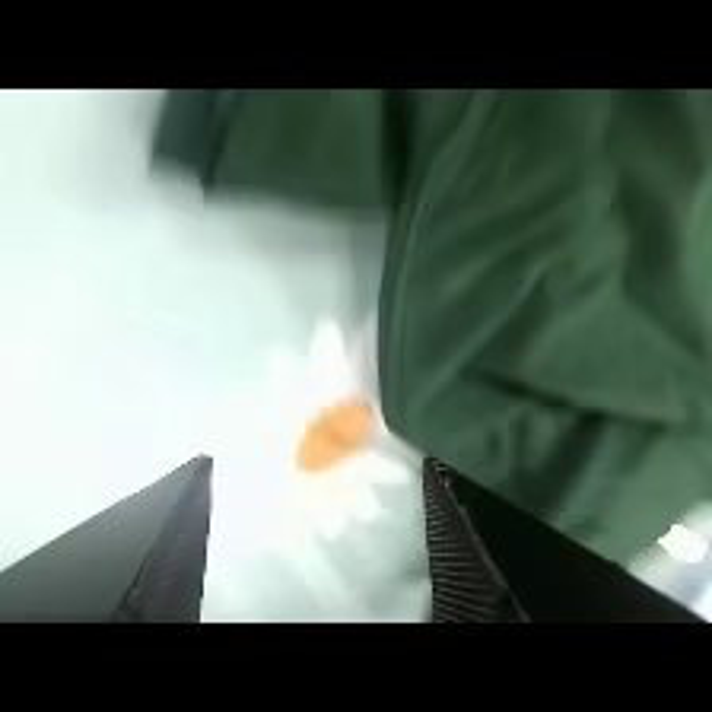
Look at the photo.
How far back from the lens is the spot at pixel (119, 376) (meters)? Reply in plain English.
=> Estimated at 0.235 metres.
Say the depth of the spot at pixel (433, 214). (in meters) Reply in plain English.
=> Roughly 0.272 metres.
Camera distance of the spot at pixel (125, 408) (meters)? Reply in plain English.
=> Roughly 0.242 metres.
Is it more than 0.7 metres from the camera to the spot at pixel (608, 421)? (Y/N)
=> N
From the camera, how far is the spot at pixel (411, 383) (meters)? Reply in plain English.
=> I'd estimate 0.312 metres.
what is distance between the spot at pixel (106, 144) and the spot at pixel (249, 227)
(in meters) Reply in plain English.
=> 0.052 metres
